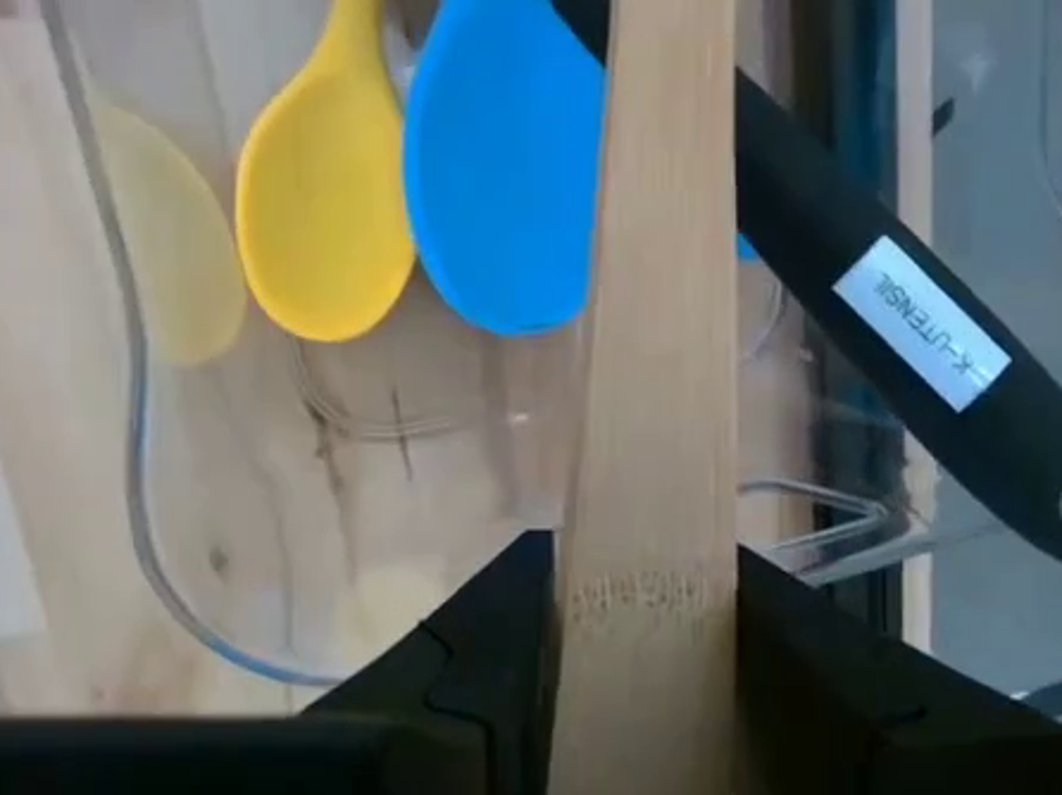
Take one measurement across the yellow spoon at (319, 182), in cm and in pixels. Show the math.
True size ≈ 6.5 cm
Edges: (307, 61), (335, 340)
Size in pixels = √((335 - 307)² + (340 - 61)²) = 280 px
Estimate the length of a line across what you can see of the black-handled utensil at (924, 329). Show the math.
True size ≈ 2.1 cm
Edges: (871, 379), (967, 290)
Size in pixels = √((967 - 871)² + (379 - 290)²) = 131 px
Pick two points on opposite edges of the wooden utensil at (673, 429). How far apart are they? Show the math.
True size ≈ 1.8 cm
Edges: (582, 426), (736, 432)
Size in pixels = √((736 - 582)² + (432 - 426)²) = 154 px
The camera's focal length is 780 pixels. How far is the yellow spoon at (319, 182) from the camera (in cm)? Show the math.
Distance = focal length × true size / size in pixels = 780 × 6.5 / 280 = 18.1 cm
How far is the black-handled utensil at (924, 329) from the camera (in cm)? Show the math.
Distance = focal length × true size / size in pixels = 780 × 2.1 / 131 = 12.5 cm
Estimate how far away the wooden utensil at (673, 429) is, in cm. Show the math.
Distance = focal length × true size / size in pixels = 780 × 1.8 / 154 = 9.1 cm
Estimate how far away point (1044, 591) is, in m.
1.425
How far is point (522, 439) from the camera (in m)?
0.228
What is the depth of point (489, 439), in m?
0.225
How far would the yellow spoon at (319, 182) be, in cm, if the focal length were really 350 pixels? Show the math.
Distance = focal length × true size / size in pixels = 350 × 6.5 / 280 = 8.1 cm
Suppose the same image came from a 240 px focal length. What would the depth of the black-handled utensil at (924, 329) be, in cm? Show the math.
Distance = focal length × true size / size in pixels = 240 × 2.1 / 131 = 3.8 cm
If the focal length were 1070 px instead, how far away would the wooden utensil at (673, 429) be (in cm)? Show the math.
Distance = focal length × true size / size in pixels = 1070 × 1.8 / 154 = 12.5 cm
